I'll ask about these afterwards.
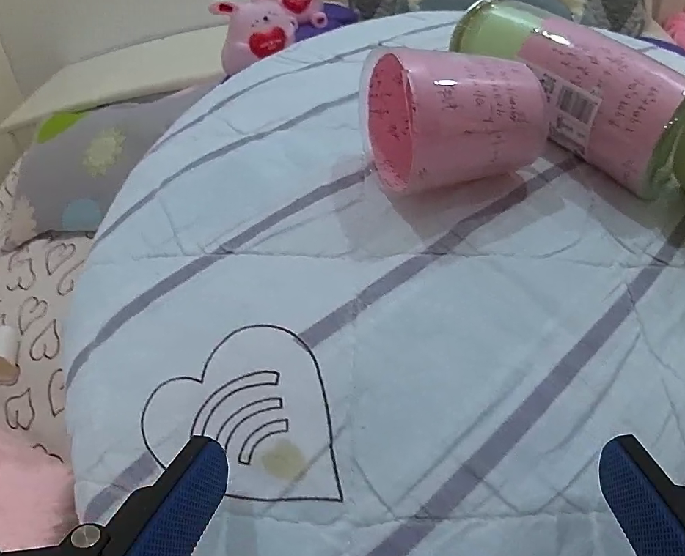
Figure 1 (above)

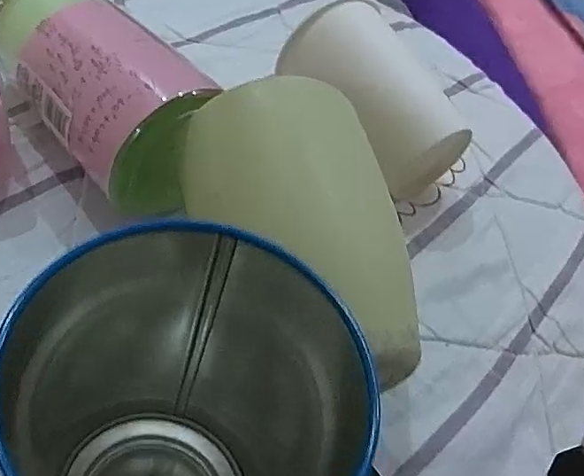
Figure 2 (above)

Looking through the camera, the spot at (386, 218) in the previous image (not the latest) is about 190 millimetres away.
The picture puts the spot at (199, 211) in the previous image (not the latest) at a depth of 207 millimetres.
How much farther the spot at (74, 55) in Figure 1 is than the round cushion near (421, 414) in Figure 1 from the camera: 1173 millimetres.
